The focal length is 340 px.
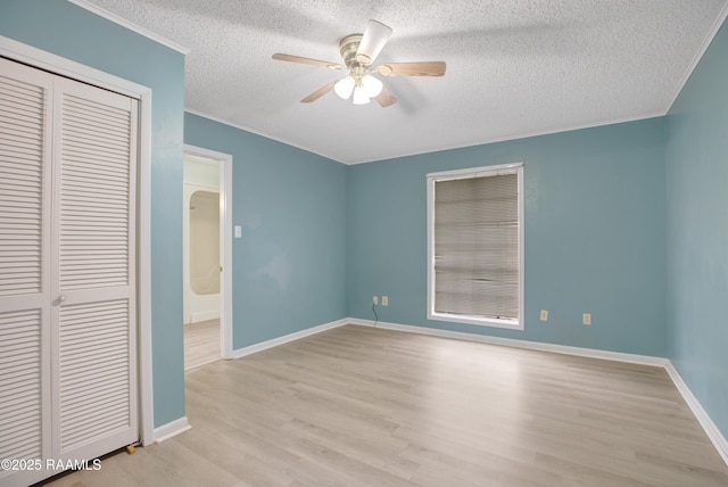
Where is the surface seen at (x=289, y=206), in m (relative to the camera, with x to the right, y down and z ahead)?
(-0.95, -0.47, 4.30)

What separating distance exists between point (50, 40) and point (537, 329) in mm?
4642

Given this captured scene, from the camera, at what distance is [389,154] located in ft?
15.8

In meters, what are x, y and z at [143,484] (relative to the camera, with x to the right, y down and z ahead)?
(-1.10, 1.21, 1.69)

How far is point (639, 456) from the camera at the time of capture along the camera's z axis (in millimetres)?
1904

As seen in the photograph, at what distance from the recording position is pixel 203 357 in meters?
3.62

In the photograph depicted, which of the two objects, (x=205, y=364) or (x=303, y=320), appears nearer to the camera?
(x=205, y=364)

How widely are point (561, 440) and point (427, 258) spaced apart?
2.79m

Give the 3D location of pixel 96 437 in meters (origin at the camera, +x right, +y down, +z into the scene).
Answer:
(-1.46, 1.06, 1.84)

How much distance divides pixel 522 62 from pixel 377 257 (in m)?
3.21

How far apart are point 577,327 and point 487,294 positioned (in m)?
1.00

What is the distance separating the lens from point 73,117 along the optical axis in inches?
69.9

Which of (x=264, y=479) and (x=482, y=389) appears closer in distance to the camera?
(x=264, y=479)

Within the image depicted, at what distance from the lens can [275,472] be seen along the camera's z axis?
70.2 inches

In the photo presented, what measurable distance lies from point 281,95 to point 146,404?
248 centimetres

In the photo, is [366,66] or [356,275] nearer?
[366,66]

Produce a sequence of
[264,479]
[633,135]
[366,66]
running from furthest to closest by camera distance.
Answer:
[633,135]
[366,66]
[264,479]

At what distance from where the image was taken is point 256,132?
152 inches

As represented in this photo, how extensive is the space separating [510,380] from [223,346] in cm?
285

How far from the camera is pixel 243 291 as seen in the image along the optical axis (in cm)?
372

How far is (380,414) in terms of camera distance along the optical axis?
2387 millimetres

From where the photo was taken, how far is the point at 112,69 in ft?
6.25

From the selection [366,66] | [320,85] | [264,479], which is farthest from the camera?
[320,85]
